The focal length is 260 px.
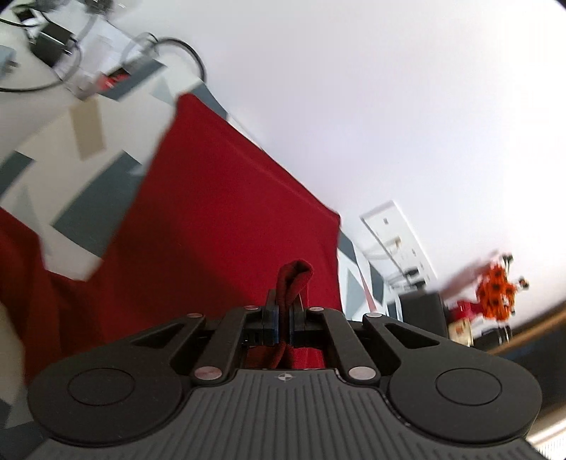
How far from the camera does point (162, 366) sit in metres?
0.060

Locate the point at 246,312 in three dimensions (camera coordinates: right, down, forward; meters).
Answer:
(-0.015, 0.030, 0.101)

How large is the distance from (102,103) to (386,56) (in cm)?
45.3

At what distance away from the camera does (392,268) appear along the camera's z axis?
783 millimetres

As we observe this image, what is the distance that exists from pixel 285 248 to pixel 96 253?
0.976 feet

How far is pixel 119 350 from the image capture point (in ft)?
0.207

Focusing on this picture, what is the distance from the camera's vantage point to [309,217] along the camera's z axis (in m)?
0.547

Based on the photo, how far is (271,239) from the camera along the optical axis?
0.423 metres

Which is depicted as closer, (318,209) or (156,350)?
(156,350)

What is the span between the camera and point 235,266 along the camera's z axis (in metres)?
0.342

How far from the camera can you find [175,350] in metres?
0.069

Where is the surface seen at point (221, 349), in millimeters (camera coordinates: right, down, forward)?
(-19, 33, 72)

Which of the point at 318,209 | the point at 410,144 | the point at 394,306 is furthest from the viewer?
the point at 394,306

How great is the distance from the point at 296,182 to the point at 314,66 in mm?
251

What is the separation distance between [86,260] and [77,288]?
0.097 ft

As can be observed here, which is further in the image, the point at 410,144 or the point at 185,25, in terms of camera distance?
the point at 410,144

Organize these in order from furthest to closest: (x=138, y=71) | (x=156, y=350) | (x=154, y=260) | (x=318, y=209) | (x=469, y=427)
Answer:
(x=318, y=209)
(x=138, y=71)
(x=154, y=260)
(x=156, y=350)
(x=469, y=427)

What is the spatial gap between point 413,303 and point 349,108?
715 mm

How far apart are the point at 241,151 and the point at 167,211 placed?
0.207m

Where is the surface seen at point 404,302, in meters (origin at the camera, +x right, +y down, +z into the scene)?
(0.434, 0.237, 0.885)

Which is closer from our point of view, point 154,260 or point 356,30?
point 154,260

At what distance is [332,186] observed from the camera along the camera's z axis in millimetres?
588

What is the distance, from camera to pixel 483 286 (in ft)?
2.478
